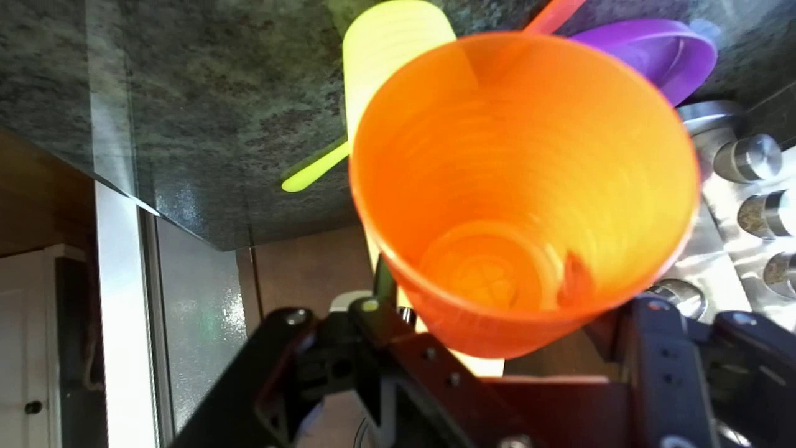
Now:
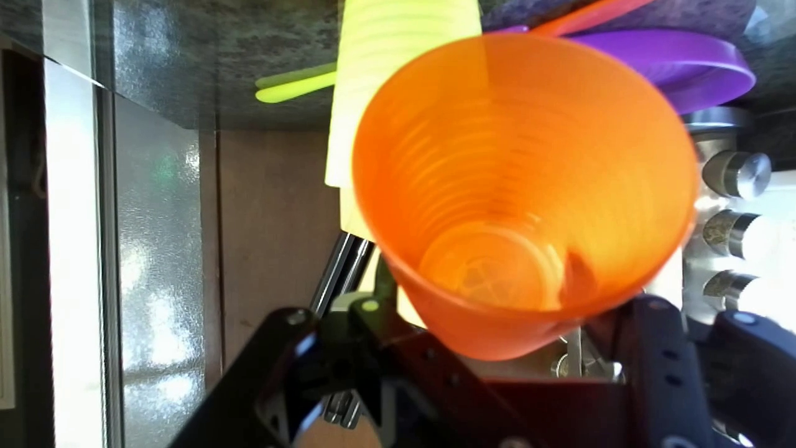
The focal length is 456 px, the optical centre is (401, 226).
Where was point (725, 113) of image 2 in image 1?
[710, 106]
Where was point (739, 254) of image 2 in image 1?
[784, 233]
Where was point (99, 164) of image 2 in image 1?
[148, 303]
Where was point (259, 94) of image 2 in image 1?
[284, 185]
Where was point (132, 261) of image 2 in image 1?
[185, 392]
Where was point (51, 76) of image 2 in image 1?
[103, 234]
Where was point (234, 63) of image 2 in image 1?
[260, 151]
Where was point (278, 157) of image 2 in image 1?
[310, 259]
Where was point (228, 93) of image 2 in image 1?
[257, 192]
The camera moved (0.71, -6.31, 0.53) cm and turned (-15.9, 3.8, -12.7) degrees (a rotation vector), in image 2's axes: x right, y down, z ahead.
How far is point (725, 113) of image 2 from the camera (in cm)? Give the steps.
In image 1: (710, 106)
Lens distortion: small
With the camera's turn undone = (710, 106) rotated by (15.9, -3.8, 12.7) degrees = (728, 42)
Shift in y = 42 - 113 = -71 px
Pixels from centre = 42 - 226 = -184 px
Depth = (focal length * move down - pixels from centre * move ahead) / shift = (456 * (-6.31) - (-184) * 0.53) / (-71) = (-2877.36 - (-97.52)) / (-71) = -2779.84 / (-71) = 39.2 cm
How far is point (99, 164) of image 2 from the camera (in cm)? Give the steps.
In image 1: (148, 303)
Lens distortion: small
With the camera's turn undone = (148, 303) rotated by (15.9, -3.8, 12.7) degrees = (107, 113)
Shift in y = 113 - 164 = -51 px
Pixels from centre = 113 - 226 = -113 px
Depth = (focal length * move down - pixels from centre * move ahead) / shift = (456 * (-6.31) - (-113) * 0.53) / (-51) = (-2877.36 - (-59.89)) / (-51) = -2817.47 / (-51) = 55.2 cm
